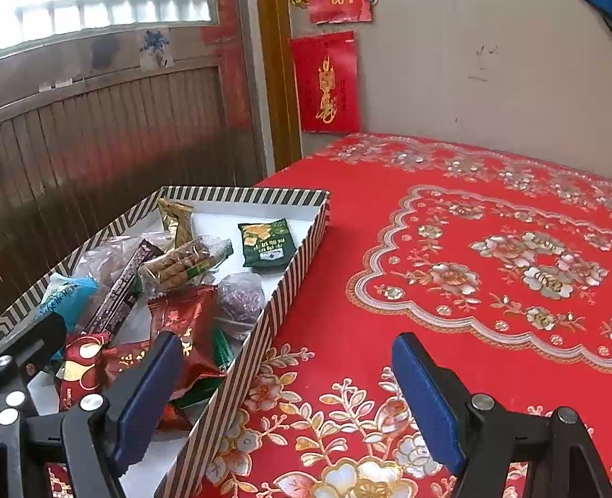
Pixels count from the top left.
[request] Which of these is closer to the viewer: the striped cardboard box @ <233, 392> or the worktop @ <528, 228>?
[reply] The striped cardboard box
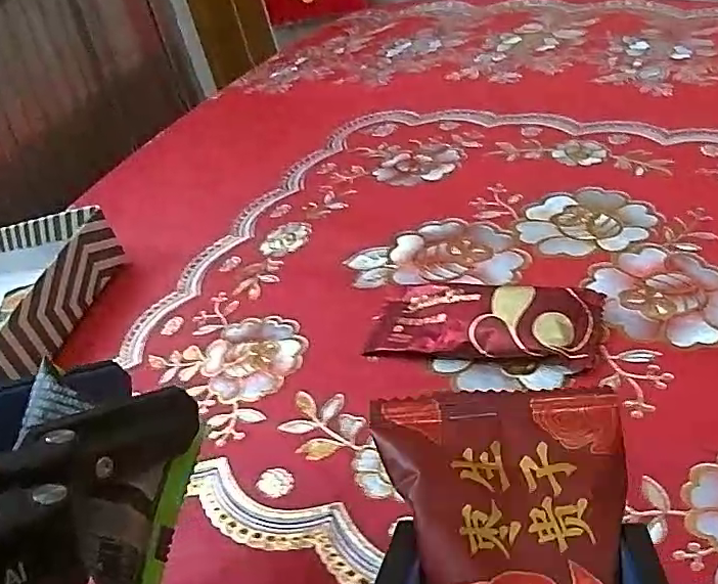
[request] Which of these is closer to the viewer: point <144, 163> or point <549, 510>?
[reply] Point <549, 510>
